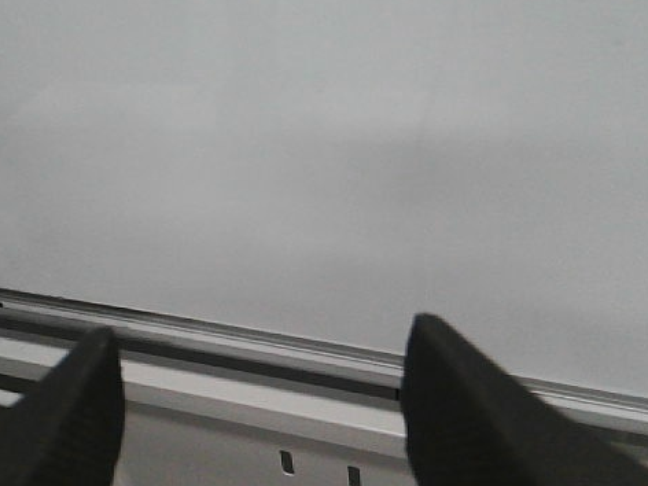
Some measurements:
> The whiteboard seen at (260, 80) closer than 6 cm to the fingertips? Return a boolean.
False
